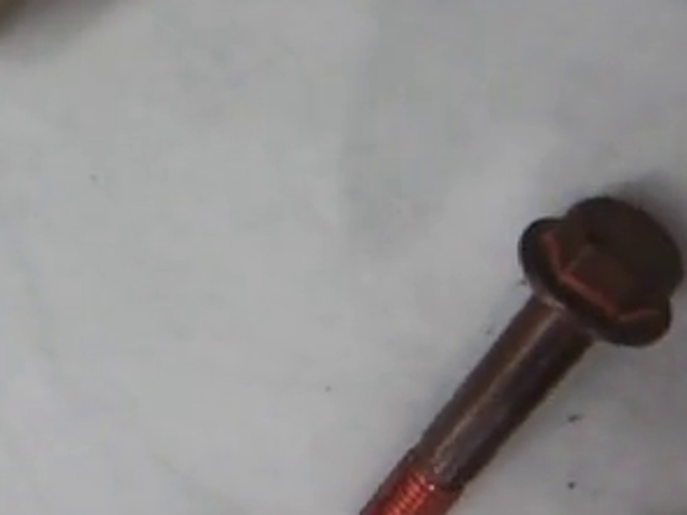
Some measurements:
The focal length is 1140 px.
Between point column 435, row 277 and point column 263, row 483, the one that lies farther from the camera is point column 263, row 483.
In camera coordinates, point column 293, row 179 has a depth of 0.159 m.
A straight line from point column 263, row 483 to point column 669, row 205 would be 0.078 m long.
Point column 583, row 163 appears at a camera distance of 0.141 m.
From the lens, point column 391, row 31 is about 0.146 m away.
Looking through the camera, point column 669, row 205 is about 0.138 m away.
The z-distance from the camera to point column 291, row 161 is 0.158 m.
